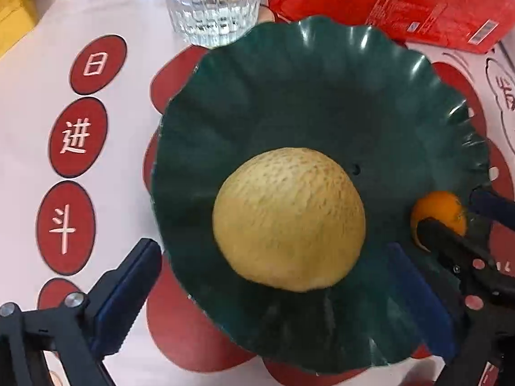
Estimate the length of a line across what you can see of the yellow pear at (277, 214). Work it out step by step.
Physical size ≈ 6.1 cm
Edge pixels: (216, 199), (365, 236)
Size in pixels = √((365 − 216)² + (236 − 199)²) = 154 px
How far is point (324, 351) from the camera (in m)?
0.123
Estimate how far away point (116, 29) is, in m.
0.201
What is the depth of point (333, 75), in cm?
19.3
